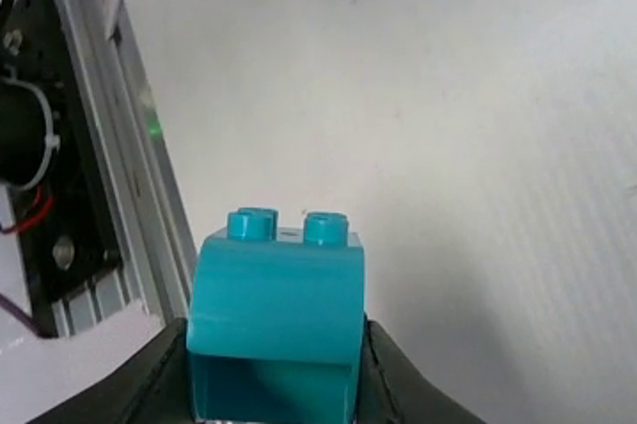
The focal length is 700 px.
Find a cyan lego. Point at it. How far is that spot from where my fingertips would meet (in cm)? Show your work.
Where the fingertips would meet: pixel (277, 334), depth ≈ 14.9 cm
Cyan lego: pixel (277, 291), depth ≈ 12.9 cm
Ahead = object depth − fingertip depth = 12.9 − 14.9 = -2.0 cm
Right of the fingertips ≈ 0.1 cm
Down from the fingertips ≈ -1.0 cm
Straight-line distance = √(ahead² + right² + down²) = √((-2.0)² + 0.1² + (-1.0)²) = 2.2 cm
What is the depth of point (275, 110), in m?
0.328
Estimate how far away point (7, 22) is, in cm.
46.2
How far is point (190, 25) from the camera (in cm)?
36.6
